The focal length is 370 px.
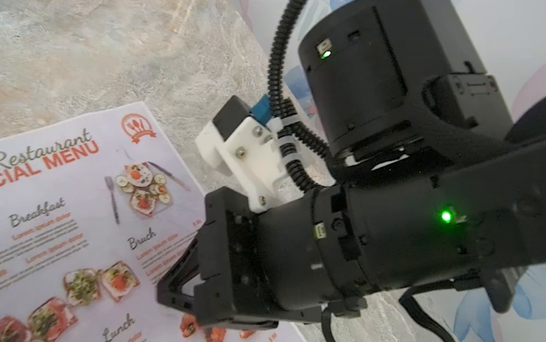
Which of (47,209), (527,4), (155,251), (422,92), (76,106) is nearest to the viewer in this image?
(422,92)

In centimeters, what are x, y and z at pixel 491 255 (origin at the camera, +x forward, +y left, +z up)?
(14.0, -7.4, -2.8)

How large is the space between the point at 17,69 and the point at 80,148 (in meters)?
0.091

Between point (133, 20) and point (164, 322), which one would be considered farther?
point (133, 20)

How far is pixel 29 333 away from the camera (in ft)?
0.695

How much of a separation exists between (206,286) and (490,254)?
12.5cm

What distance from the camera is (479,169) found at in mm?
141

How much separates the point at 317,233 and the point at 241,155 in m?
0.085

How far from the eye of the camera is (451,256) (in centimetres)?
16.0

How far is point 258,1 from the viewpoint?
598 millimetres

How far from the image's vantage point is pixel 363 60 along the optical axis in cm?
17.1

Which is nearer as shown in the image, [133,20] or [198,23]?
[133,20]

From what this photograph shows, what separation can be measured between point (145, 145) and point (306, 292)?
214 mm

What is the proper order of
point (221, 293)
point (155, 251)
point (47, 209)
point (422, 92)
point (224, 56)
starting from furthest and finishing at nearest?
point (224, 56) → point (155, 251) → point (47, 209) → point (221, 293) → point (422, 92)

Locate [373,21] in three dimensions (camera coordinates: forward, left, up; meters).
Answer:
(0.170, -0.042, 0.060)

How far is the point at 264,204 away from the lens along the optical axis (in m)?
0.228

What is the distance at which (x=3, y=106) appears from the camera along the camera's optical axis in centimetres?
27.8

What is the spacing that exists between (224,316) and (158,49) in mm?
329

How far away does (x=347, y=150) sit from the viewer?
17.8 centimetres

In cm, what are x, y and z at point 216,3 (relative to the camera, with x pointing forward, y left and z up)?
(54.0, 8.6, 22.6)

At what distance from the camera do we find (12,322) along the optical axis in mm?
210

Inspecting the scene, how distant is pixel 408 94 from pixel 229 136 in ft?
0.412
